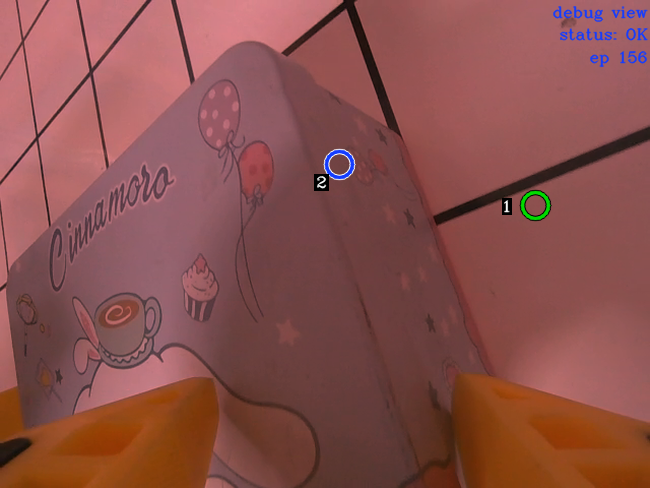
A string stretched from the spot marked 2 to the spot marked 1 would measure 7.1 centimeters.
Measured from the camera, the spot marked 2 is 9.4 centimeters away.
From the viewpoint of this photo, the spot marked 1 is 12.6 centimeters away.
